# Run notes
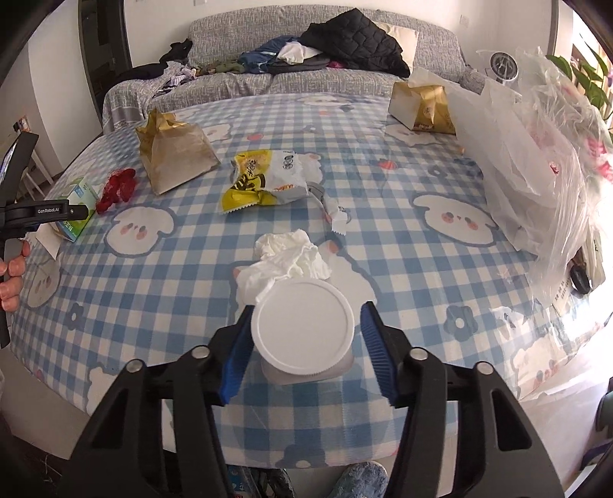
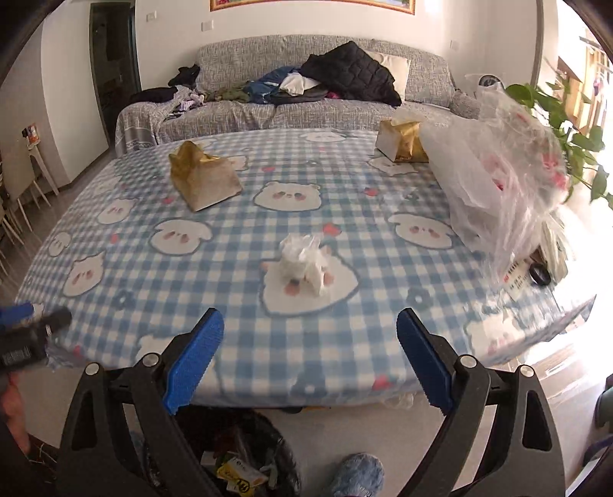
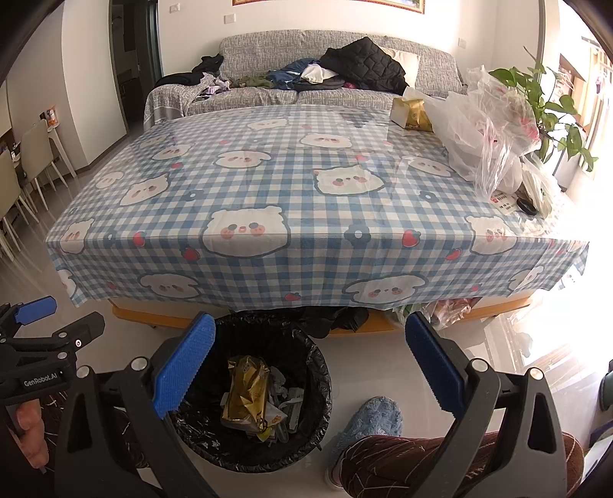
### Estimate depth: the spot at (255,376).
Approximately 0.428 m

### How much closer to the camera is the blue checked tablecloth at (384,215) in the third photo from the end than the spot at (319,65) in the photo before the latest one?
0.818 m

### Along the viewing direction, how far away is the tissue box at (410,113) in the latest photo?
Approximately 0.490 m

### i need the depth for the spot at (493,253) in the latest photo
Approximately 0.279 m

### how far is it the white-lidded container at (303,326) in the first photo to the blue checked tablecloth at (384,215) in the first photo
Approximately 0.160 m

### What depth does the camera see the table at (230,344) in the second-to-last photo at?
Approximately 0.192 m

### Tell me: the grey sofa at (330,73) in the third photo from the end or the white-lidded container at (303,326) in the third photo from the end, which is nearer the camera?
The white-lidded container

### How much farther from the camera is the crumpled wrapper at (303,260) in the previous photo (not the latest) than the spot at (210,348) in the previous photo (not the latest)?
Approximately 0.130 m

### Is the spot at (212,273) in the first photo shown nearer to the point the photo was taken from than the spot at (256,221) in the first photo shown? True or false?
True

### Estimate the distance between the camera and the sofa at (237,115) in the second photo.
Approximately 0.940 m

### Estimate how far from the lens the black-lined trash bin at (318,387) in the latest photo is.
Approximately 0.318 m

